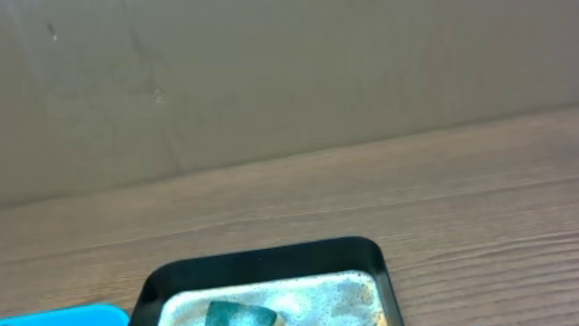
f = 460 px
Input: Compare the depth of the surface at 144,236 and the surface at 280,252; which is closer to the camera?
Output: the surface at 280,252
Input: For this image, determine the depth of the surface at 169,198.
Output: 578 millimeters
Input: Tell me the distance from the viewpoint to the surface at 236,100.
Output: 595 millimeters
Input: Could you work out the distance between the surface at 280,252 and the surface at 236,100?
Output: 280 millimeters
